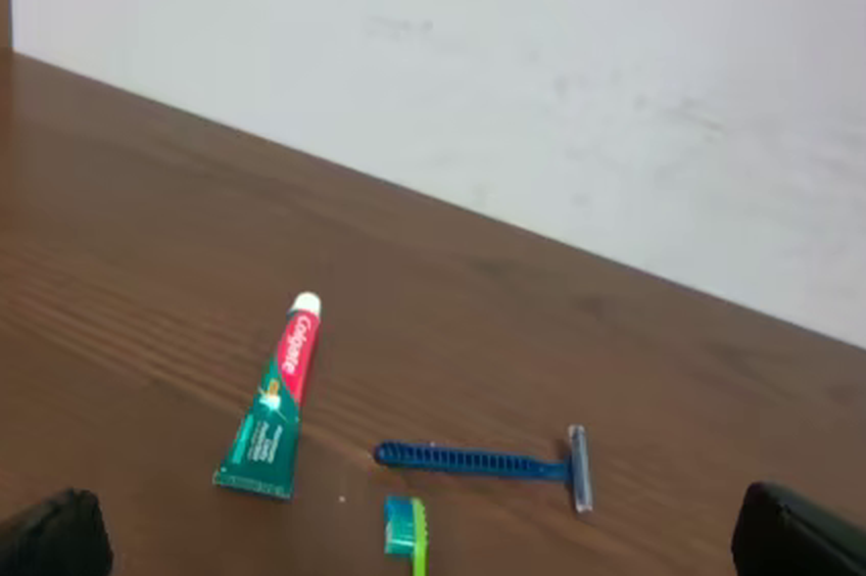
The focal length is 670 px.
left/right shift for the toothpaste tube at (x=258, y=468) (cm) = 6.5 to the left
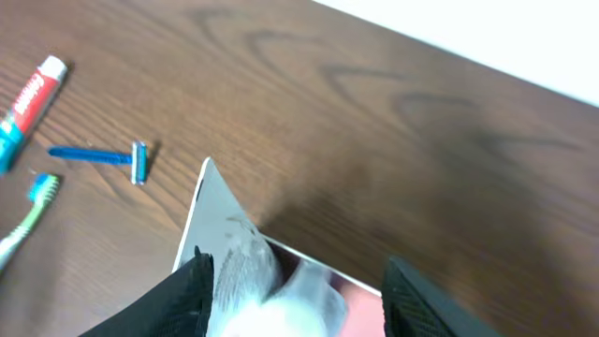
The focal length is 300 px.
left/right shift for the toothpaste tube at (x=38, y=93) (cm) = 29.9 to the left
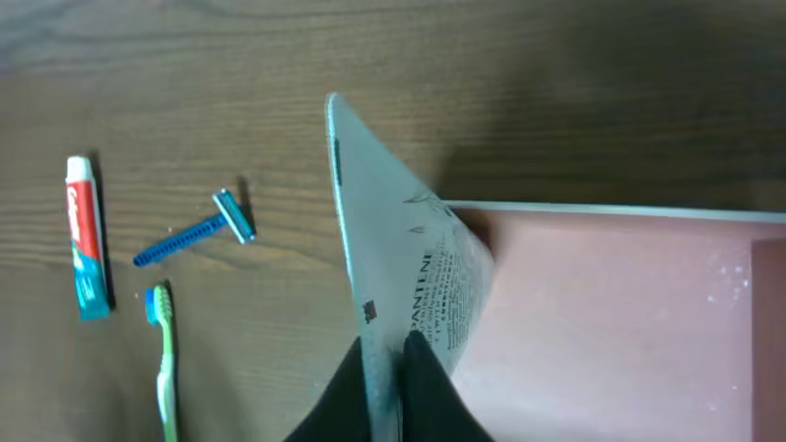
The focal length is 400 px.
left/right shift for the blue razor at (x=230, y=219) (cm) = 12.3 to the left
